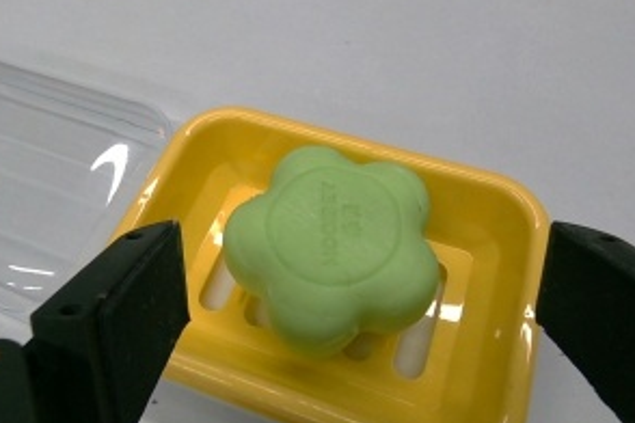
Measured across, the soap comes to 6 cm.
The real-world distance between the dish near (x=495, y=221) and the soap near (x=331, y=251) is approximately 6 cm.
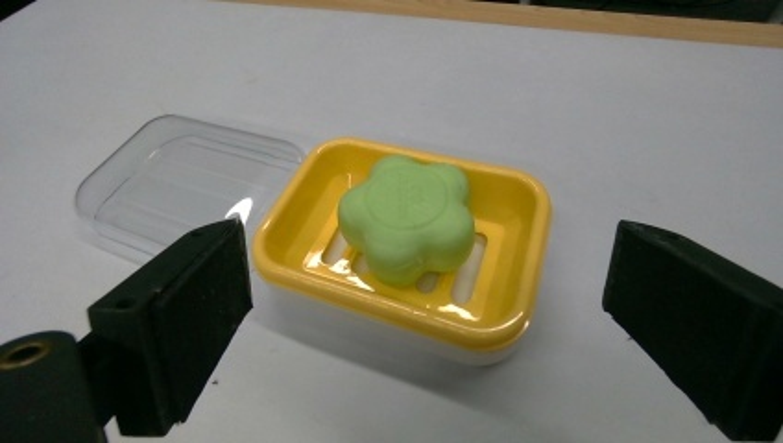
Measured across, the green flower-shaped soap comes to 6 cm.
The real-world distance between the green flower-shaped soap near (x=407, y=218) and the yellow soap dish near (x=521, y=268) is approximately 5 cm.
